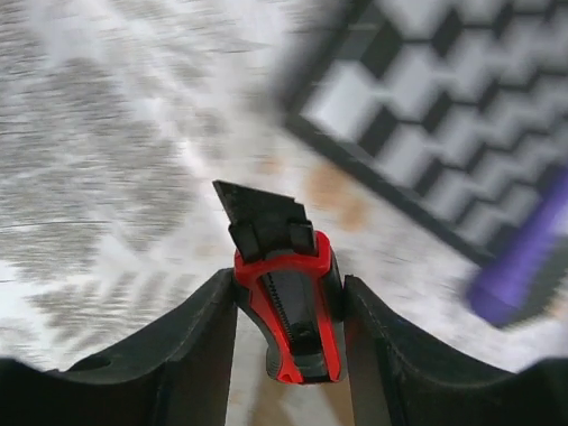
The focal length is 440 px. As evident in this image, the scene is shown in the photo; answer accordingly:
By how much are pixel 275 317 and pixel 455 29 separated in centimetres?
21.8

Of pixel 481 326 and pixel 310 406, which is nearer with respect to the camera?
pixel 310 406

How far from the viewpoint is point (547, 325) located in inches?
27.06

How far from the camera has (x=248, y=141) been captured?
0.834 ft

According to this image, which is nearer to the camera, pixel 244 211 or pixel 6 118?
pixel 244 211

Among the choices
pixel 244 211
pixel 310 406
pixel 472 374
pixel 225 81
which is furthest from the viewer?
pixel 310 406

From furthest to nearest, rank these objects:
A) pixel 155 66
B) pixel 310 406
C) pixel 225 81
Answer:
pixel 310 406 > pixel 225 81 > pixel 155 66

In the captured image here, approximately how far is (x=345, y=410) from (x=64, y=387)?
267 mm

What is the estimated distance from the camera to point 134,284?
0.26m

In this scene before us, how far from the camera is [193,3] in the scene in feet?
0.68

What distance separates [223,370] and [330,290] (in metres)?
0.04

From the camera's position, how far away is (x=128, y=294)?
26.1 cm

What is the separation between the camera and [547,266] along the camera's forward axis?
51.3cm

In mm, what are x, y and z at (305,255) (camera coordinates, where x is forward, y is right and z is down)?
(122, 6, 12)

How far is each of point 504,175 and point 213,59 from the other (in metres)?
0.27

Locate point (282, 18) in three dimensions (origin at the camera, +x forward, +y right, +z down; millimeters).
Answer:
(230, -1, -100)

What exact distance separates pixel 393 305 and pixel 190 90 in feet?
0.95

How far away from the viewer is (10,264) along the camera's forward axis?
218 mm

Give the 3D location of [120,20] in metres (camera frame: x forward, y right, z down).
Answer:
(0.195, -0.071, -0.083)

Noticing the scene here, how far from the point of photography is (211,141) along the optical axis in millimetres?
243

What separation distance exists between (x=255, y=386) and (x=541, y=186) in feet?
1.06

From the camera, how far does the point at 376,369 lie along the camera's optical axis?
0.265 ft

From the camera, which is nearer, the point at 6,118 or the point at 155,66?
the point at 6,118
